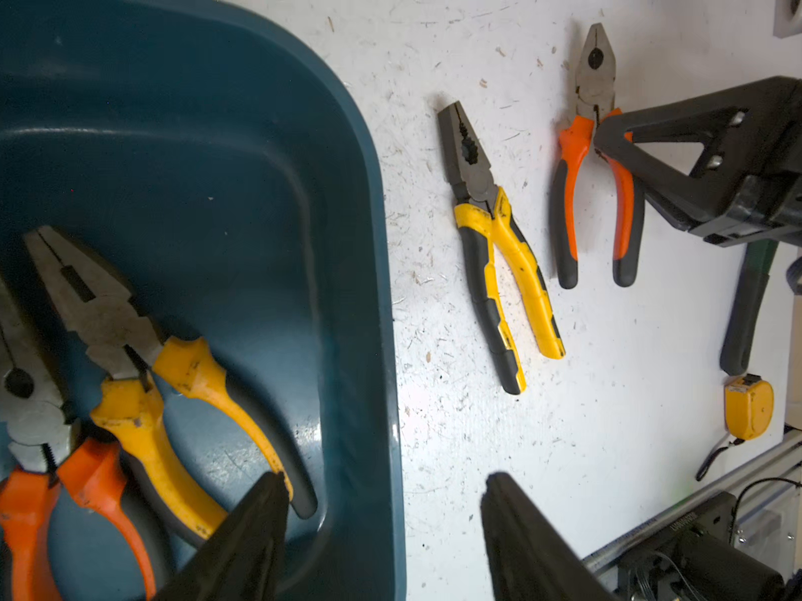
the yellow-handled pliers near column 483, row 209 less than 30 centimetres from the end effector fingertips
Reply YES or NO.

YES.

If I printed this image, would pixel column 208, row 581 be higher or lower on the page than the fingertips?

In the image, pixel column 208, row 581 appears lower than the fingertips.

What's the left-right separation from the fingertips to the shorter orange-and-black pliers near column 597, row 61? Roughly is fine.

My estimate is 14 centimetres right.

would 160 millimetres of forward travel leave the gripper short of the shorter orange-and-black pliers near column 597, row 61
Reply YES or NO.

YES.

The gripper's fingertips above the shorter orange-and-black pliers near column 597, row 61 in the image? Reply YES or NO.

NO.

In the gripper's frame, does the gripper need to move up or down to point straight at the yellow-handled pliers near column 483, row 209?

It's up in the gripper's frame.

